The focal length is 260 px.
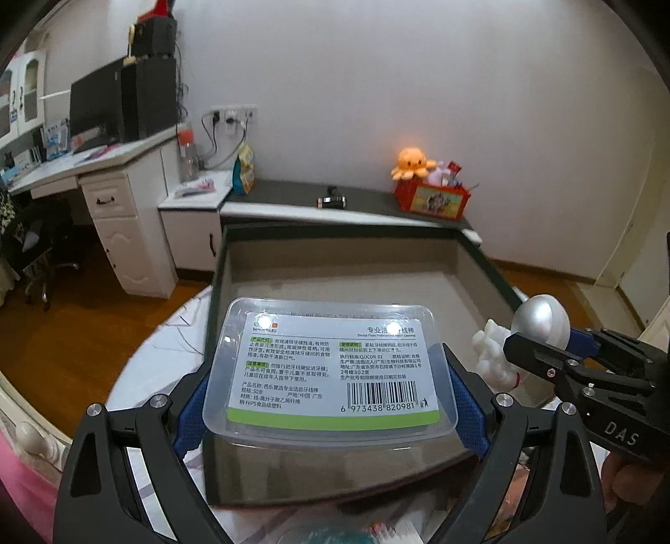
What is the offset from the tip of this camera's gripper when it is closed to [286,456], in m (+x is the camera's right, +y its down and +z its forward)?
(-0.028, 0.087, 0.010)

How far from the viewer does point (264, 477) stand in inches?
4.94

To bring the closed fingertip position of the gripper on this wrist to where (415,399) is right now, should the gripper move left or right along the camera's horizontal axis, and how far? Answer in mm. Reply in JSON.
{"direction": "right", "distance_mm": 30}

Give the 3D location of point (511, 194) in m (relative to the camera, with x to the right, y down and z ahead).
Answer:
(1.136, -0.497, 1.248)

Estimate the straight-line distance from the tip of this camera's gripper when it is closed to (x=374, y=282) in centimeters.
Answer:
16.2

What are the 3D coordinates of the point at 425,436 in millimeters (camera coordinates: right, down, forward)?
(31, 52, 67)

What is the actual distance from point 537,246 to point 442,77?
4.636ft

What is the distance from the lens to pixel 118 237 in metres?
0.817

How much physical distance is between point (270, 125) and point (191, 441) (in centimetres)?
127.8

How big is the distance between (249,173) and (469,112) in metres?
1.140

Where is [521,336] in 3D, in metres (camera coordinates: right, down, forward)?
(0.113, 0.036, 0.117)

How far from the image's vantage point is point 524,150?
1.050 metres

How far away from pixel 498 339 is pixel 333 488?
0.153 metres

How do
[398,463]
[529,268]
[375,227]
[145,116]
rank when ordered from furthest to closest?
[529,268] > [145,116] > [375,227] > [398,463]

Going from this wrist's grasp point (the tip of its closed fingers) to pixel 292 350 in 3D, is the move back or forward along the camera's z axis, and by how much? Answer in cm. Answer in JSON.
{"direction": "back", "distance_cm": 4.3}

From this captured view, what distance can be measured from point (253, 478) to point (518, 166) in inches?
67.89

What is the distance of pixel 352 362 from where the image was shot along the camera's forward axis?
8.6 cm

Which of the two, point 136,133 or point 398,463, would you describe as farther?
point 136,133

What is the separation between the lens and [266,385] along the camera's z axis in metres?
0.078

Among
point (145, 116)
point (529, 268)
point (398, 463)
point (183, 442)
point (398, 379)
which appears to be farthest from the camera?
point (529, 268)

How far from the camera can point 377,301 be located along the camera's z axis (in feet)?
0.857

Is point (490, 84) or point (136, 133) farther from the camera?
point (490, 84)

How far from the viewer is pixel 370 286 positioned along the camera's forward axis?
276mm

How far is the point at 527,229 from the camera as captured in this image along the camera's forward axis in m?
1.399

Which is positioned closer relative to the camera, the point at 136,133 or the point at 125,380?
the point at 125,380

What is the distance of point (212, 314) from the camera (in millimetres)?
165

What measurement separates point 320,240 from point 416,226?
0.114 meters
